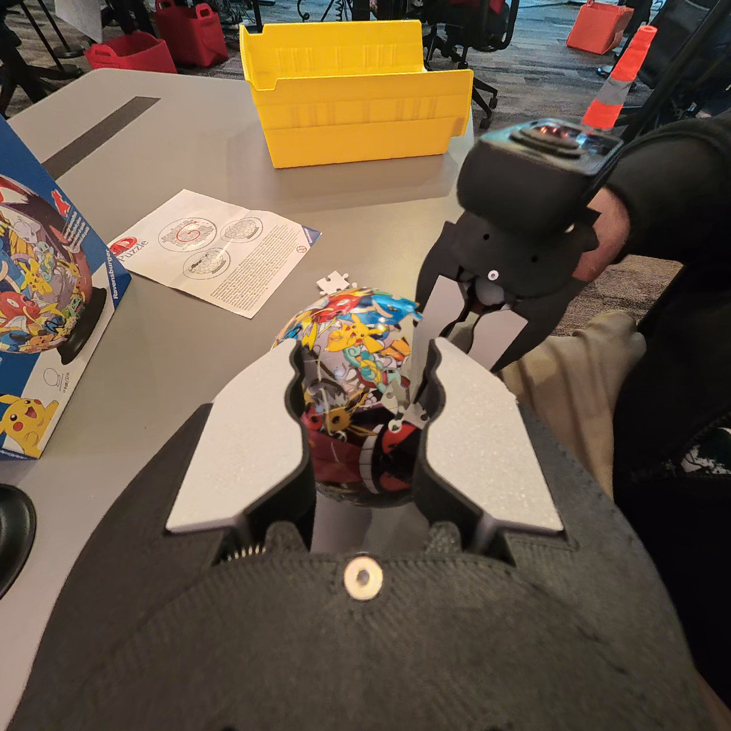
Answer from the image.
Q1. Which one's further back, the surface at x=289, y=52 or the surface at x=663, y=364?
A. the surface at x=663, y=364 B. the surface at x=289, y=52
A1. B

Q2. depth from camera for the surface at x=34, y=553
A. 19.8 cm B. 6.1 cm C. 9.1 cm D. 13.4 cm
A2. A

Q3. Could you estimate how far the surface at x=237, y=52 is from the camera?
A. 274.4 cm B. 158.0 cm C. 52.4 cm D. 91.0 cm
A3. A

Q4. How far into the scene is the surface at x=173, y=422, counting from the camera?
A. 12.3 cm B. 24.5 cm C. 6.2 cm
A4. B

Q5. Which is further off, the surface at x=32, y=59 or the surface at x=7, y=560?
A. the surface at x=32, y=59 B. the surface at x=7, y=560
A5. A

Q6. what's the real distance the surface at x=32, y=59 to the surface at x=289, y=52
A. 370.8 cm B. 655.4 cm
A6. A

